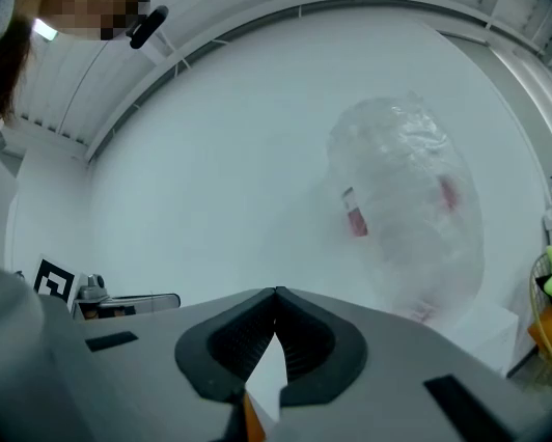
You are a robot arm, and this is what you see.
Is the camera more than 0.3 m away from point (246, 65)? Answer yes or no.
yes
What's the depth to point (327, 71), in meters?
0.536 m
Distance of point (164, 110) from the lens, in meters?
0.885 m
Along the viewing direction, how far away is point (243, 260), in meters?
0.542 m
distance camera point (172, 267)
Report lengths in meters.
0.643 m
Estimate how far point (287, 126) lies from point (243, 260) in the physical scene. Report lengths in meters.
0.538 m
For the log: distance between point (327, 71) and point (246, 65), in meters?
0.505 m
